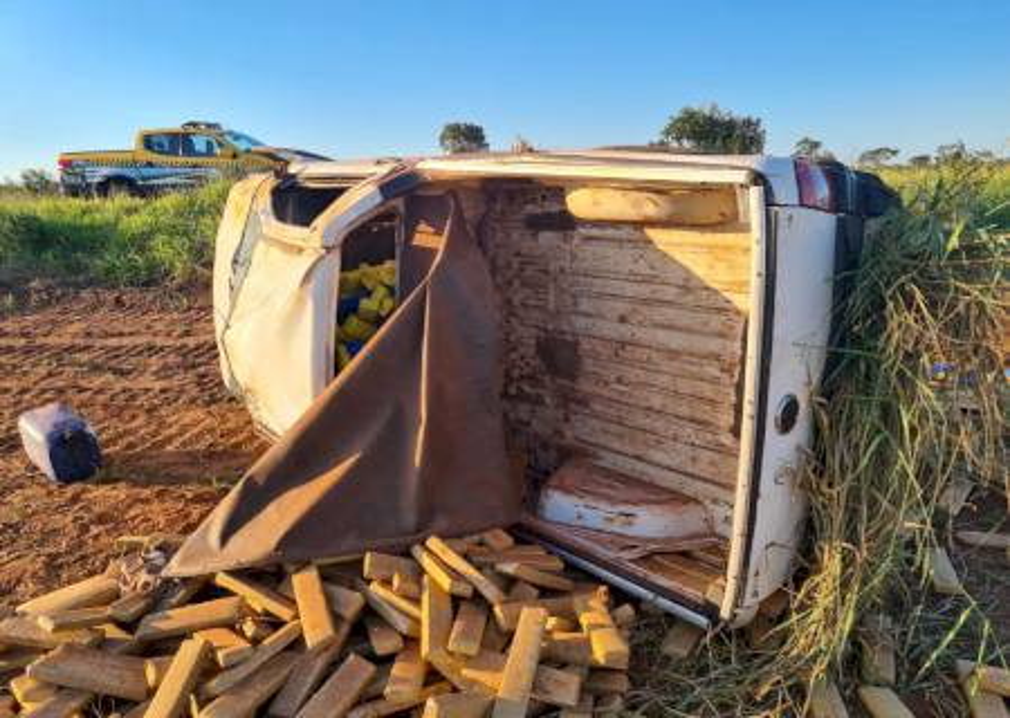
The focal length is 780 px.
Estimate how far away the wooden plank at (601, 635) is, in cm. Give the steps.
Edge pixels: (597, 591), (621, 670)
True size ≈ 30.5 cm
Size in pixels = √((621 - 597)² + (670 - 591)²) = 83 px
Depth = focal length · true size / size in pixels = 780 · 30.5 / 83 = 286.6 cm
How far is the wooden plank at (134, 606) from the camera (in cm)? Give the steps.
Edge pixels: (109, 617), (155, 598)
True size ≈ 19.8 cm
Size in pixels = √((155 - 109)² + (617 - 598)²) = 50 px
Depth = focal length · true size / size in pixels = 780 · 19.8 / 50 = 308.9 cm
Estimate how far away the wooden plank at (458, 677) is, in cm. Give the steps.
Edge pixels: (433, 652), (482, 694)
True size ≈ 22.9 cm
Size in pixels = √((482 - 433)² + (694 - 652)²) = 65 px
Depth = focal length · true size / size in pixels = 780 · 22.9 / 65 = 274.8 cm
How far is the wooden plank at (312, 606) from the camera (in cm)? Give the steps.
Edge pixels: (302, 568), (321, 643)
True size ≈ 29.3 cm
Size in pixels = √((321 - 302)² + (643 - 568)²) = 77 px
Depth = focal length · true size / size in pixels = 780 · 29.3 / 77 = 296.8 cm
